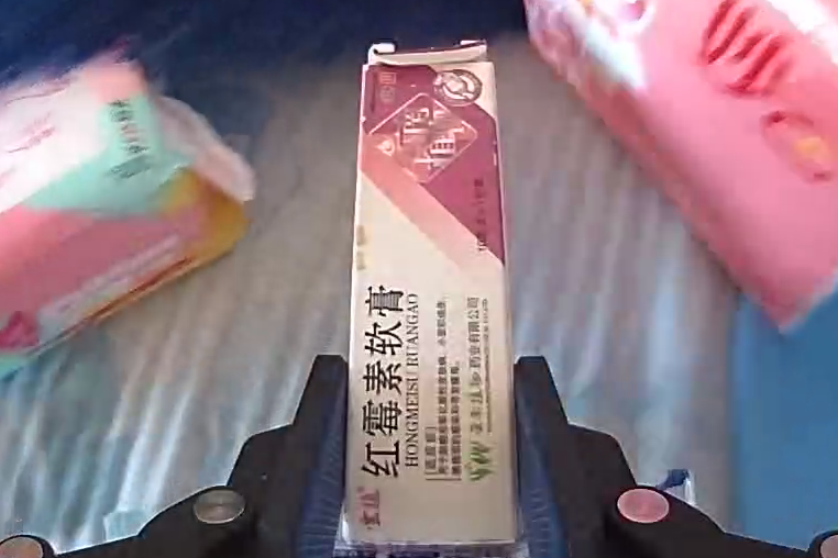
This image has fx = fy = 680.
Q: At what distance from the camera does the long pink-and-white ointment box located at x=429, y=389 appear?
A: 11.3 cm
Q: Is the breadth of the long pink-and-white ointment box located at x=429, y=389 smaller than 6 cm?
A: yes
